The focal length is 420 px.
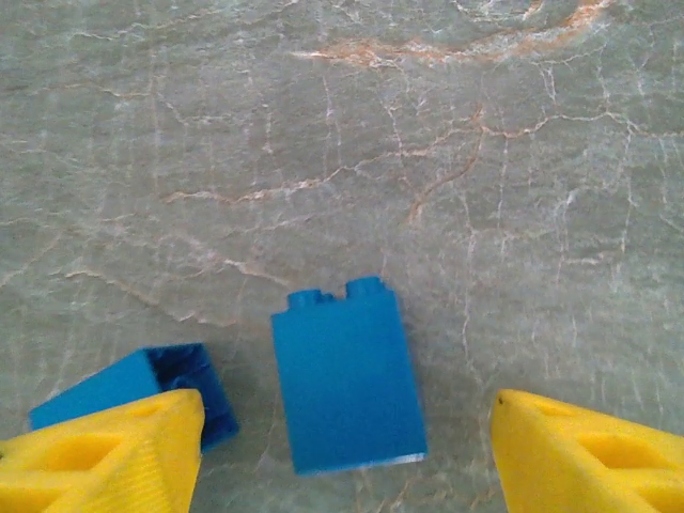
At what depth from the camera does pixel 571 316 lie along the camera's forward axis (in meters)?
0.120

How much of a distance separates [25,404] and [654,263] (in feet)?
0.695

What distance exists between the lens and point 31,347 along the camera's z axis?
0.496 ft

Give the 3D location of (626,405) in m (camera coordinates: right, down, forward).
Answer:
(0.077, 0.042, 0.114)

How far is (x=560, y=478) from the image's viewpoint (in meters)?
0.065

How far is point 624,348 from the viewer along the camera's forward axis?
0.382 feet

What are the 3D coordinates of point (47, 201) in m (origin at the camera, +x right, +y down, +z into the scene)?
(-0.116, -0.020, 0.160)

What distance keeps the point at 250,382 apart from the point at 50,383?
0.076 meters

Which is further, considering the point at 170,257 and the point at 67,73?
the point at 67,73

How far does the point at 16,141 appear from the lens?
167 millimetres

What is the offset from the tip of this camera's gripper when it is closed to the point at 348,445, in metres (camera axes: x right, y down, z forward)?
(0.000, 0.009, 0.003)

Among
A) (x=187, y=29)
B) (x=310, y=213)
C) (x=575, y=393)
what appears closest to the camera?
(x=575, y=393)

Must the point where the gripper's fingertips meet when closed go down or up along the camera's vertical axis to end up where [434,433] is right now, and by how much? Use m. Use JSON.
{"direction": "down", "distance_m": 0.018}

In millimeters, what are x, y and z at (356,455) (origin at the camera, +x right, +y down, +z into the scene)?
(2, 46, 95)

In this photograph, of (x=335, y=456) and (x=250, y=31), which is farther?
(x=250, y=31)

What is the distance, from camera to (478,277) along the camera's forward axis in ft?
0.416

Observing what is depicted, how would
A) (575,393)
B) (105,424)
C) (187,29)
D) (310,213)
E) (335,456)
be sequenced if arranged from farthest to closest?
(187,29)
(310,213)
(575,393)
(335,456)
(105,424)

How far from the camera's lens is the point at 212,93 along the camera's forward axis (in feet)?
0.506

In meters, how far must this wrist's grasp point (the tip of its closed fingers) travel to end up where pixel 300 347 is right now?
0.019

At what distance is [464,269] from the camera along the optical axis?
128 mm

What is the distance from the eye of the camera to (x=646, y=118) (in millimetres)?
125

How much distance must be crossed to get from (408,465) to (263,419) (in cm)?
4.7

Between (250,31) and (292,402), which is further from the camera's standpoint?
(250,31)

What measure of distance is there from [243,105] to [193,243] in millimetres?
53

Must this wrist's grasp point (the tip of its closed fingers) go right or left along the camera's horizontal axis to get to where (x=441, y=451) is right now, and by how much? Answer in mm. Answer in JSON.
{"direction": "right", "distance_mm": 27}

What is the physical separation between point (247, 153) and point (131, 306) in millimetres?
68

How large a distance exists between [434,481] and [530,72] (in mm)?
130
